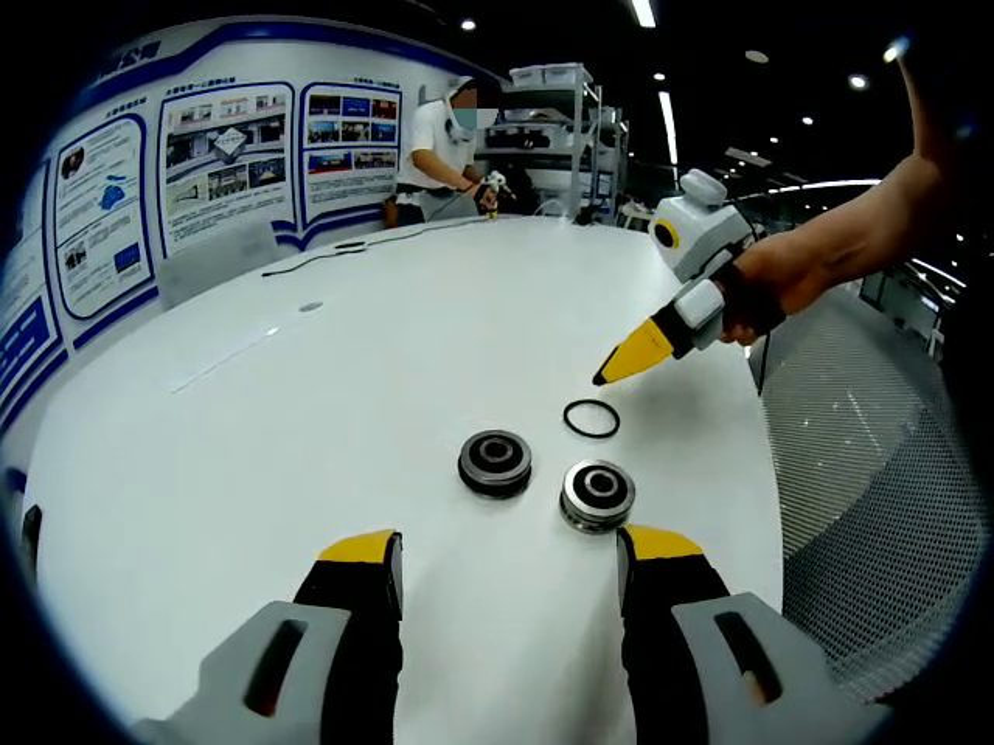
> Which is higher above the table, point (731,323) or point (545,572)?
point (731,323)
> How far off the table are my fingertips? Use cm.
4.6
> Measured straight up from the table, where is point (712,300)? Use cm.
10.5
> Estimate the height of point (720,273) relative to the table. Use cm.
12.1
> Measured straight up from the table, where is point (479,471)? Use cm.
1.8
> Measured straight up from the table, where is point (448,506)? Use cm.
0.0
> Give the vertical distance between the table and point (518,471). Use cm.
1.8
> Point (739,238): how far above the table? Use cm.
15.0
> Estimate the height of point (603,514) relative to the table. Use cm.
1.8
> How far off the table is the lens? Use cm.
15.9
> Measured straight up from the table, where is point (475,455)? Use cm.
1.8
